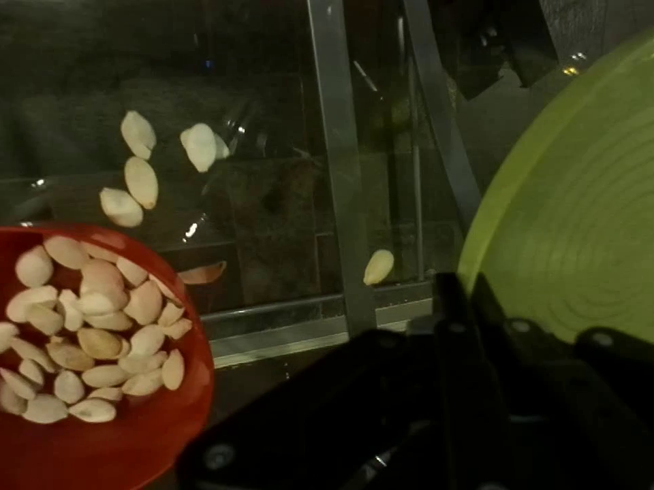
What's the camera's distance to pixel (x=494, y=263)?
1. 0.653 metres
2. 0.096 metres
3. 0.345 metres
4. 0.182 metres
4. 0.182 metres
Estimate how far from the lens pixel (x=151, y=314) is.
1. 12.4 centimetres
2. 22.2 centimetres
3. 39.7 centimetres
2. 22.2 centimetres
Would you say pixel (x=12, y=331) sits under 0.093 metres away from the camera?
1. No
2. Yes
1. No
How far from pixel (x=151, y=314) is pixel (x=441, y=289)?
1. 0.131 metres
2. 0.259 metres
1. 0.131 metres
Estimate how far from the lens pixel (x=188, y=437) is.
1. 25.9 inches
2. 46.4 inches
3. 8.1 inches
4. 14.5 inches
3. 8.1 inches
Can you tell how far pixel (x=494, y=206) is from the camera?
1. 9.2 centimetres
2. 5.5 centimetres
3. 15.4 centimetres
3. 15.4 centimetres
